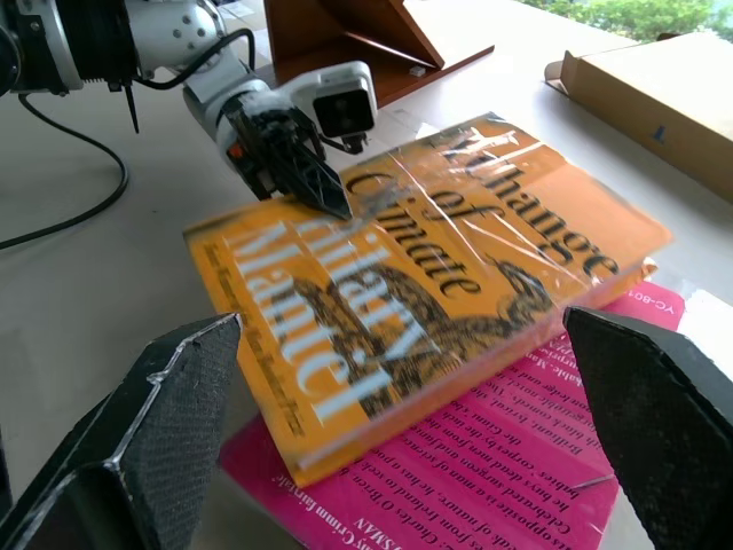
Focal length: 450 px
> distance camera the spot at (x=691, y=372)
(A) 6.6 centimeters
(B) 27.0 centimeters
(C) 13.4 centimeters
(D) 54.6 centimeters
A
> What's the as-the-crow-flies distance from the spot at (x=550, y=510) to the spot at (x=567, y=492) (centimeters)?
1.2 centimeters.
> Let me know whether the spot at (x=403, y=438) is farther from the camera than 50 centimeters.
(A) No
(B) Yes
A
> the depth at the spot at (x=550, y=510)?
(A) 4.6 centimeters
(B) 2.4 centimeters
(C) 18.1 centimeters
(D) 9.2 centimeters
C
